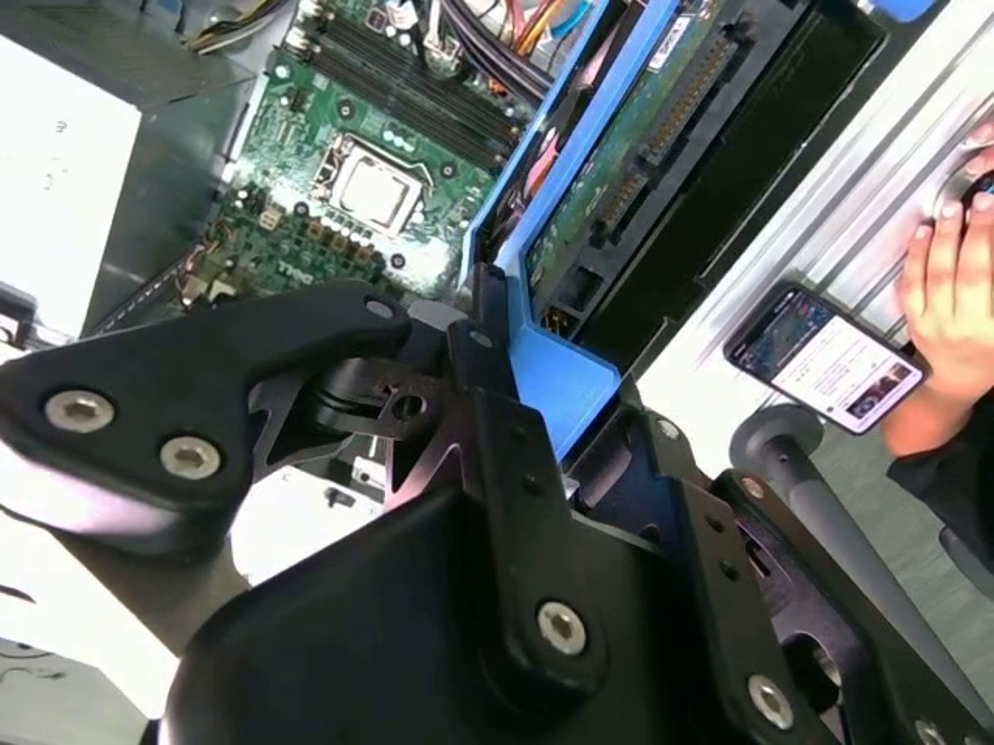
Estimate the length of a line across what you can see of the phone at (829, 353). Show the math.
Actual size ≈ 8.0 cm
Opposite edges: (800, 404), (849, 320)
Size in pixels = √((849 − 800)² + (404 − 320)²) = 97 px
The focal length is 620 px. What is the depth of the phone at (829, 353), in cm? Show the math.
Distance from the camera = focal length × actual size ÷ size in pixels = 620 × 8.0 ÷ 97 = 51.1 cm
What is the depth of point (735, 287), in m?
0.47
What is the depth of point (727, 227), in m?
0.12
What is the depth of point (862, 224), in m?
0.45
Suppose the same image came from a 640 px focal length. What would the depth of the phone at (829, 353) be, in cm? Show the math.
Distance from the camera = focal length × actual size ÷ size in pixels = 640 × 8.0 ÷ 97 = 52.8 cm
